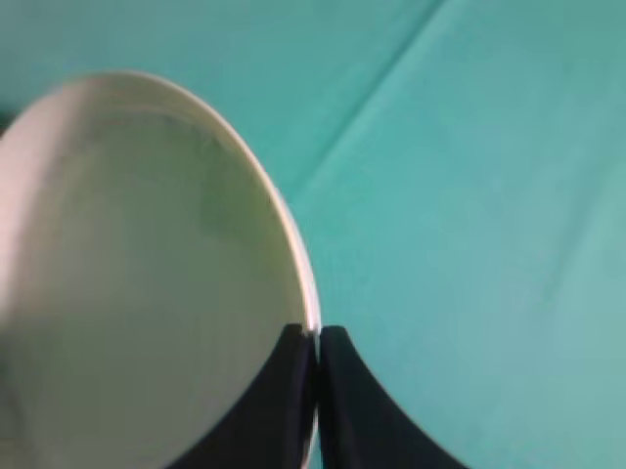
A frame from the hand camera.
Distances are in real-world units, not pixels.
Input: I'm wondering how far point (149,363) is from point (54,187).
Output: 0.08 m
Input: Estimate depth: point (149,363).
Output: 0.16 m
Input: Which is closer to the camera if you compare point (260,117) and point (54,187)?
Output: Point (54,187)
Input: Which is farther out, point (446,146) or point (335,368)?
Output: Point (446,146)
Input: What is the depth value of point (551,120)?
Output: 0.31 m
